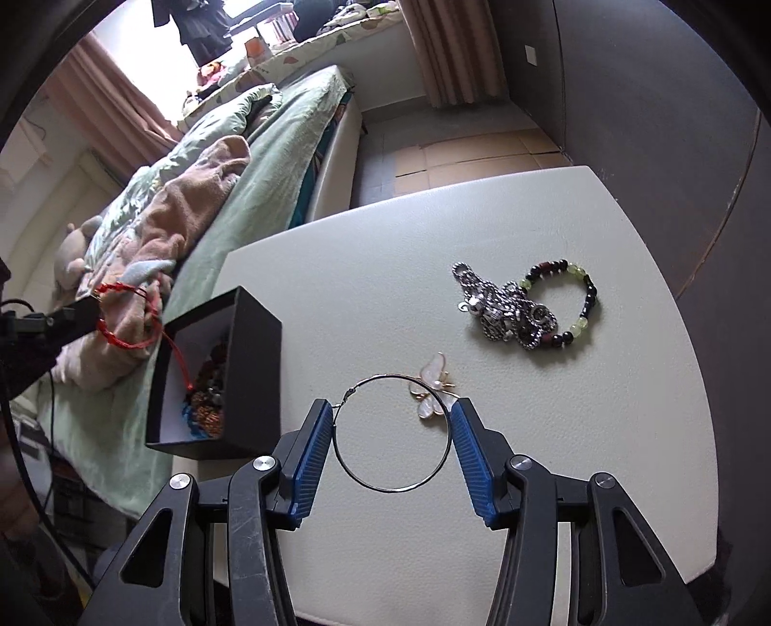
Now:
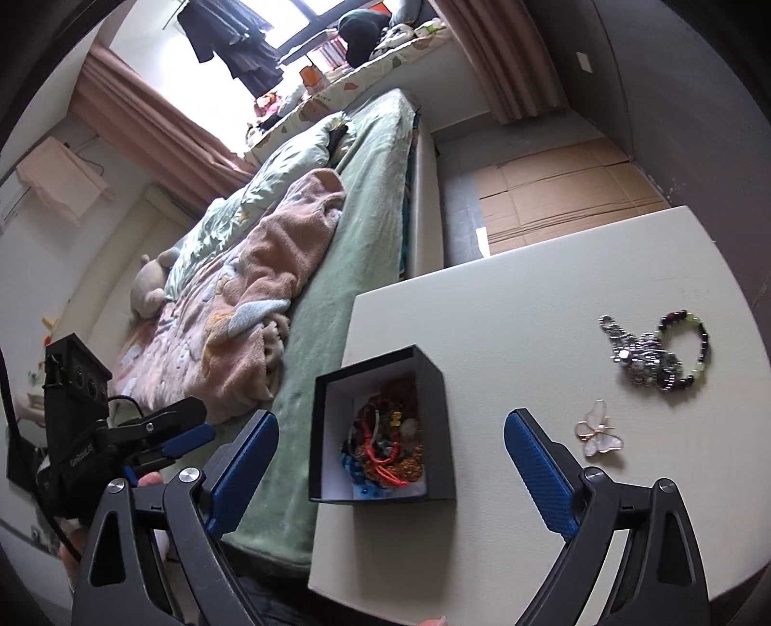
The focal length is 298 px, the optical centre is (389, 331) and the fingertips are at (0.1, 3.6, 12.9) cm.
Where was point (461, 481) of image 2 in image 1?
[284, 437]
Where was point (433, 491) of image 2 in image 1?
[231, 435]
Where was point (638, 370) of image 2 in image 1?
[493, 320]
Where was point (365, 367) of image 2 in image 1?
[201, 314]
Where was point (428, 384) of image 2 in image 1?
[248, 328]
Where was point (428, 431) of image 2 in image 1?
[233, 375]
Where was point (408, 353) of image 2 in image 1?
[233, 297]
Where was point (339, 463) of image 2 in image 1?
[179, 412]
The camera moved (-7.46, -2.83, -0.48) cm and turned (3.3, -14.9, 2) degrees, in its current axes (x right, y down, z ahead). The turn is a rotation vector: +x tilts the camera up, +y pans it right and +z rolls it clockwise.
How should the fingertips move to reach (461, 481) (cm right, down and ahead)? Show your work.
In image 1: (284, 437)
Lens distortion: too large to triangulate
Depth ≈ 20.4 cm
Right of the camera ≈ 5.5 cm
Down from the camera ≈ 11.6 cm
From the fingertips = (right, down, depth) − fingertips = (5.5, 11.6, 20.4) − (0.1, 3.6, 12.9) = (5.4, 8.0, 7.5) cm
Between the fingers? no
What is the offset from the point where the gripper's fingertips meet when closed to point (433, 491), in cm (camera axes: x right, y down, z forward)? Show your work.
In image 1: (231, 435)
Lens distortion: too large to triangulate
Depth ≈ 16.6 cm
Right of the camera ≈ 2.7 cm
Down from the camera ≈ 10.0 cm
From the fingertips = (right, down, depth) − fingertips = (2.7, 10.0, 16.6) − (0.1, 3.6, 12.9) = (2.6, 6.4, 3.7) cm
Between the fingers? no
